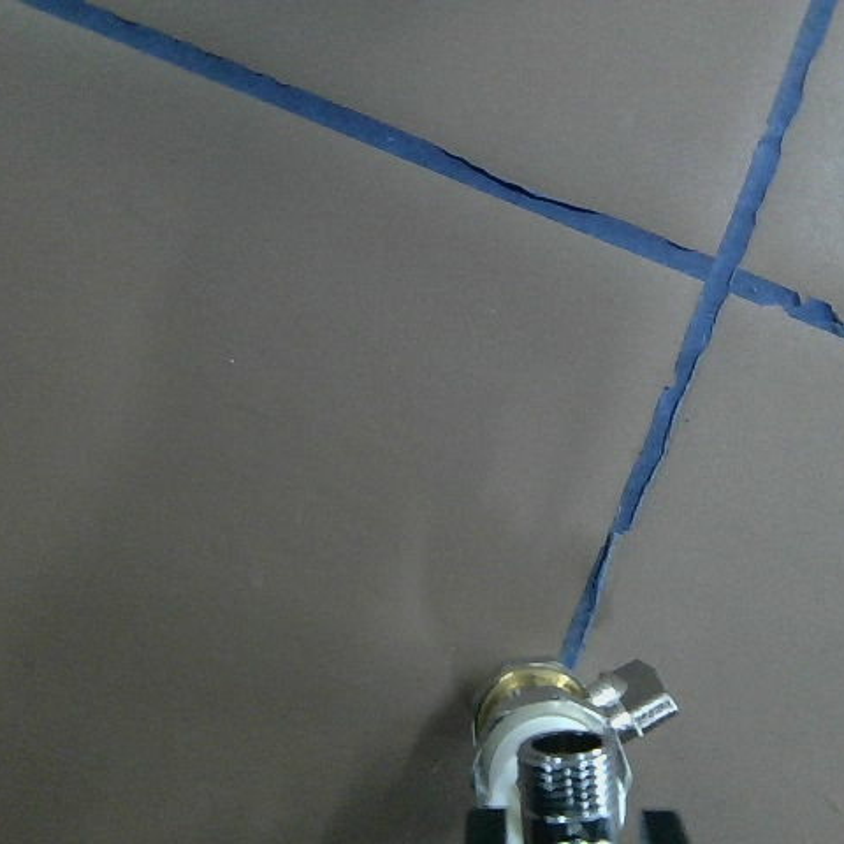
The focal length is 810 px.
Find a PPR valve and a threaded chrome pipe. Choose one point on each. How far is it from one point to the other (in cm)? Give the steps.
PPR valve: at (549, 734), depth ≈ 20.5 cm
Threaded chrome pipe: at (568, 781), depth ≈ 18.3 cm
Gap in the image plane ≈ 0.4 cm
Depth gap = 20.5 - 18.3 = 2.2 cm
Straight-line distance = √(gap in the image plane² + depth gap²) = √(0.4² + 2.2²) = 2.2 cm
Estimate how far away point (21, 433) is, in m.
0.294
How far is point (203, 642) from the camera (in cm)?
29.1
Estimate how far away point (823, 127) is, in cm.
31.2
